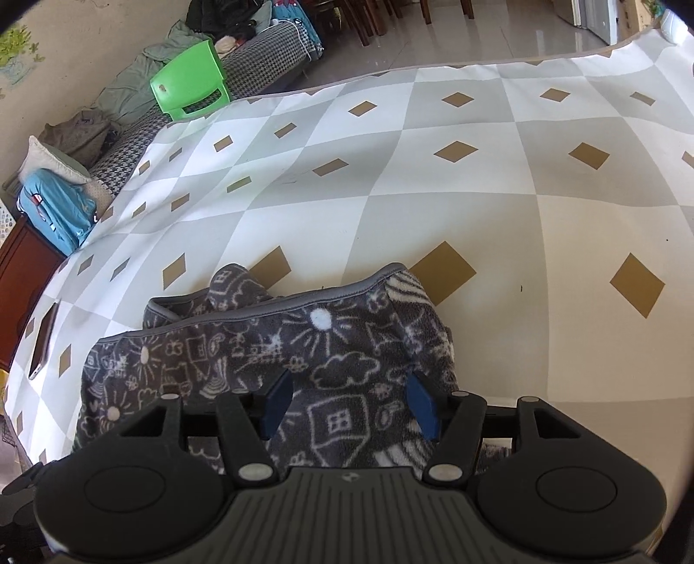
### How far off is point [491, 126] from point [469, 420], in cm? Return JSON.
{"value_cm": 42.4}

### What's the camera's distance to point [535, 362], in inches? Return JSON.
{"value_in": 7.3}

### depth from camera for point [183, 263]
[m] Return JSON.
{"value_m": 0.393}

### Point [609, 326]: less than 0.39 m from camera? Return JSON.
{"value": true}

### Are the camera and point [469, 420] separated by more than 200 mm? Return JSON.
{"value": false}

